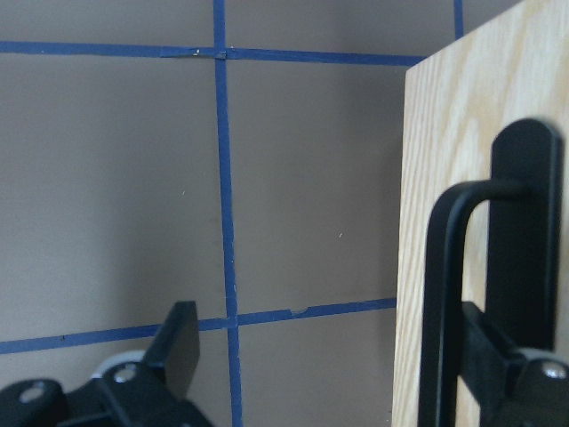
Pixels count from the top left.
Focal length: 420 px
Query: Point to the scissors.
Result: no scissors in view
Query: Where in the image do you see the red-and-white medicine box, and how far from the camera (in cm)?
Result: can't see any red-and-white medicine box
